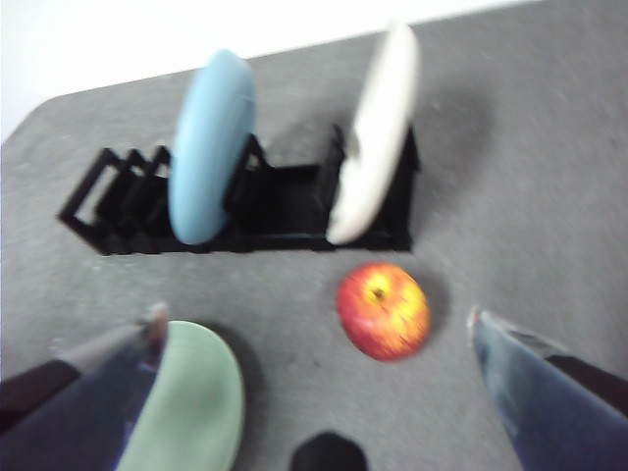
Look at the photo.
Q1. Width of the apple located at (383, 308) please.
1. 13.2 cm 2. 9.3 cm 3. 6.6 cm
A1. 3

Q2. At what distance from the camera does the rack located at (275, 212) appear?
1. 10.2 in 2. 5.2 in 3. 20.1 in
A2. 3

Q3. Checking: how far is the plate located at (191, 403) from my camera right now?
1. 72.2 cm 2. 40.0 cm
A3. 2

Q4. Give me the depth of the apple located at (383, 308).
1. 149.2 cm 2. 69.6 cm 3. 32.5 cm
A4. 3

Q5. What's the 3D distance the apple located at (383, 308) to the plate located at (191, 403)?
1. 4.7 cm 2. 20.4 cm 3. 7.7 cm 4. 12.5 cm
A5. 2

